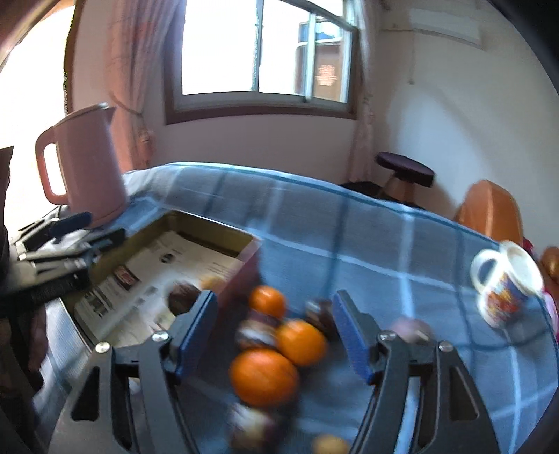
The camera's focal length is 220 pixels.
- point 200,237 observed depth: 0.282 meters
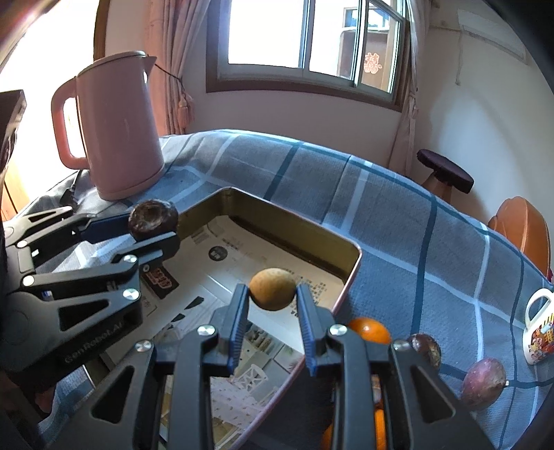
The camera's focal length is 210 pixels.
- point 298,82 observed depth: 1.003 meters
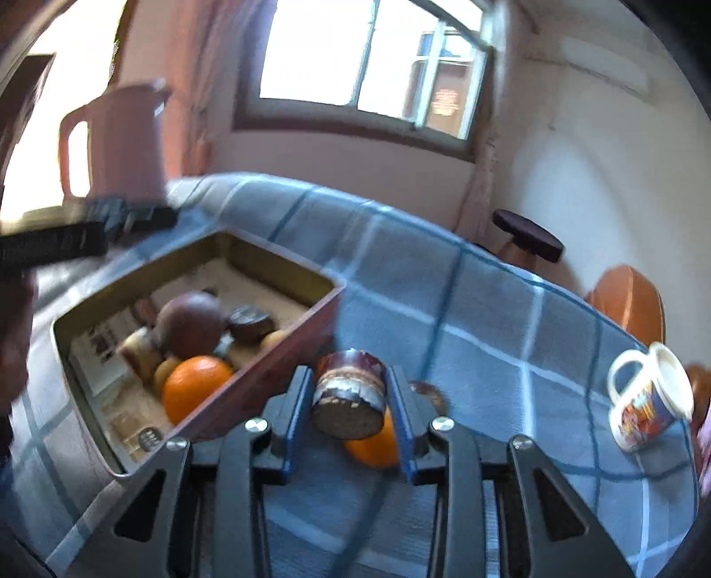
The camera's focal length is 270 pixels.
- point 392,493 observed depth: 0.128 meters
